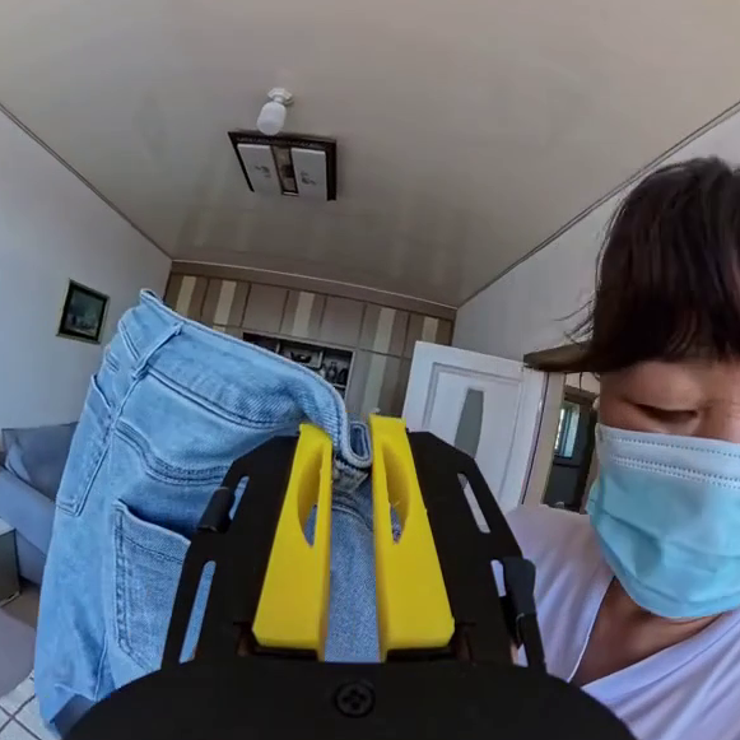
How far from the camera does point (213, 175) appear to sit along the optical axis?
8.619ft

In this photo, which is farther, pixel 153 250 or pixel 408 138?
pixel 153 250

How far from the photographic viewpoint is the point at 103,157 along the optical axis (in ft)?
7.187

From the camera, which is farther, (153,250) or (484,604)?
(153,250)

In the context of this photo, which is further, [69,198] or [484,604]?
[69,198]

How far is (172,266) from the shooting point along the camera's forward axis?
174.36 inches

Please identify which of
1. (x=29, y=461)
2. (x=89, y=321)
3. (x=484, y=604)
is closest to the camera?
(x=484, y=604)

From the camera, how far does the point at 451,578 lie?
0.221 feet

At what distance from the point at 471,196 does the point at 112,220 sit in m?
3.463

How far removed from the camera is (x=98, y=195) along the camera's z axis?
2708 mm

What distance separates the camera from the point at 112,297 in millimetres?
3281

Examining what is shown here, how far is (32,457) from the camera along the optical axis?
6.381 ft

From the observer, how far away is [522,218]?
2.690 meters

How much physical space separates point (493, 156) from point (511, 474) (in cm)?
220.9

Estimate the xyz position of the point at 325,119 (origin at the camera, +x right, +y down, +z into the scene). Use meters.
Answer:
(-0.243, -1.600, 1.980)

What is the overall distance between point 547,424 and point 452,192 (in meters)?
1.867

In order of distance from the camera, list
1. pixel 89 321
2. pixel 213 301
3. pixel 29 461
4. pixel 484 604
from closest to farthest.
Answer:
pixel 484 604 < pixel 29 461 < pixel 89 321 < pixel 213 301

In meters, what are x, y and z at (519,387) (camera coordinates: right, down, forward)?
(1.167, 0.113, 2.682)

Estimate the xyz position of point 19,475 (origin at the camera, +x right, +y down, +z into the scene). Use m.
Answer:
(-2.601, 0.677, 1.758)

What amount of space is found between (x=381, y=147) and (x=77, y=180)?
2.704m

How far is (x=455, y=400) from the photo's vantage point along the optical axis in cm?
269.1

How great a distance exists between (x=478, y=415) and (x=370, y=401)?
2163 millimetres

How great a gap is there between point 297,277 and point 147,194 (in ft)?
7.369
